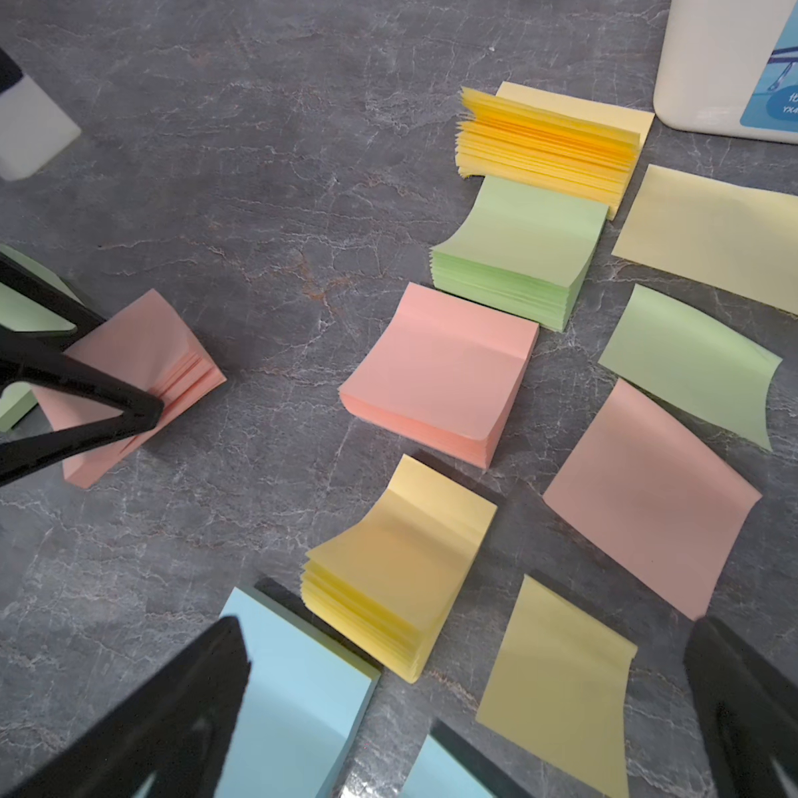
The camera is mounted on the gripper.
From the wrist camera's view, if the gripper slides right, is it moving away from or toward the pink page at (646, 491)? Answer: Toward
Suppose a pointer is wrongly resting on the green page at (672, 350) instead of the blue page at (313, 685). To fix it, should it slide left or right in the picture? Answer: Left
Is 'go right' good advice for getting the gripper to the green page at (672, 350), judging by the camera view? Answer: Yes
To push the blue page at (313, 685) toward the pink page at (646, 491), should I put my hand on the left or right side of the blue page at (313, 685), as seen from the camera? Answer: Left
